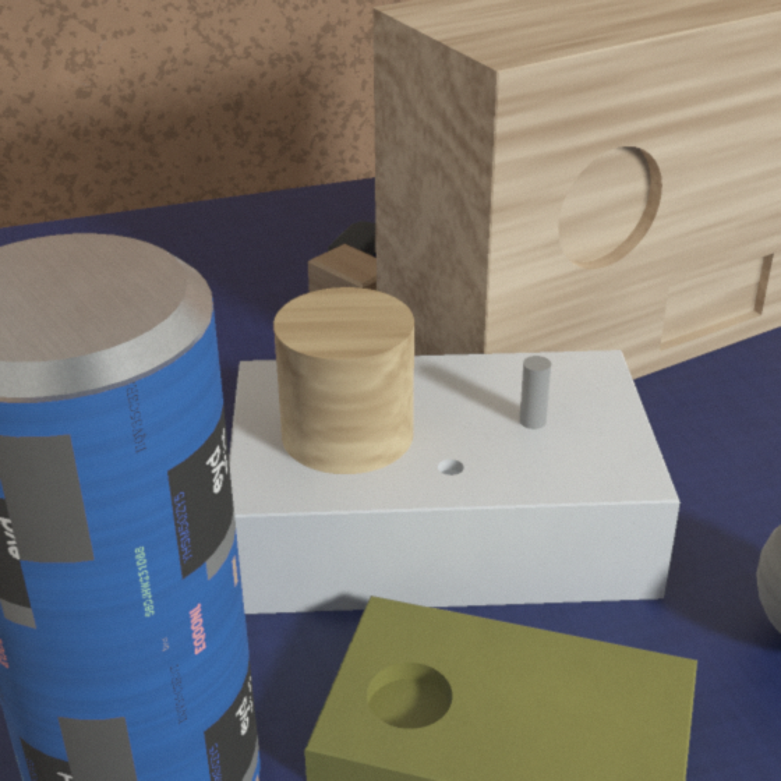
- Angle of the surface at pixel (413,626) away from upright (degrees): 90 degrees
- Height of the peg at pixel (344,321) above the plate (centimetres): 3.7cm
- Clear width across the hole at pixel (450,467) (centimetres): 0.7cm
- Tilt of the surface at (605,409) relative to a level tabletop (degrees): 0 degrees
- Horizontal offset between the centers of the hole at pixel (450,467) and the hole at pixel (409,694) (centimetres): 6.1cm
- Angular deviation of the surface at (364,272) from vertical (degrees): 89 degrees
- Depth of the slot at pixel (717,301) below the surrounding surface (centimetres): 0.4cm
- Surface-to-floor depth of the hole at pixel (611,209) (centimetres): 0.6cm
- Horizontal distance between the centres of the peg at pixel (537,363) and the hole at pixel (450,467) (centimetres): 3.3cm
